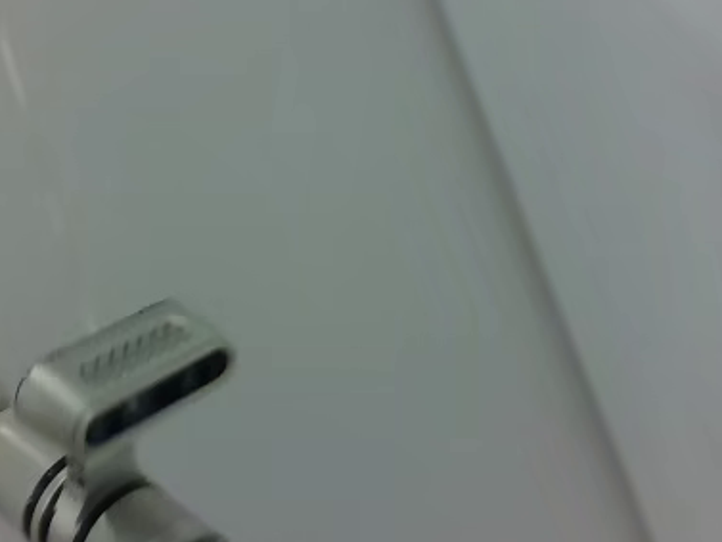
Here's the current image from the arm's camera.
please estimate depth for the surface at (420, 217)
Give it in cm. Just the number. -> 108.9
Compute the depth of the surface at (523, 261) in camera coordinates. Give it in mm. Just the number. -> 1111
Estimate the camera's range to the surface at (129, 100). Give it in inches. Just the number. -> 40.3
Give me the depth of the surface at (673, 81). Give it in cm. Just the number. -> 89.3
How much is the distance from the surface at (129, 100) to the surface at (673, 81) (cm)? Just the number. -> 45.8
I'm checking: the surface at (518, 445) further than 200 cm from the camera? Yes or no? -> No
